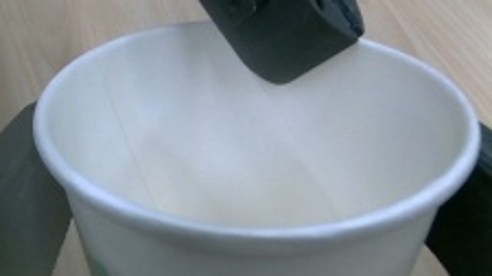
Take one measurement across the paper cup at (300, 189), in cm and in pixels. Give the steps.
Real span ~ 5.2 cm
Opposite edges: (64, 189), (458, 189)
Apparent span = 458 - 64 = 394 px
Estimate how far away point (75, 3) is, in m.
0.28
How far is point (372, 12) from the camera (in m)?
0.28
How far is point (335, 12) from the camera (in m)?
0.10
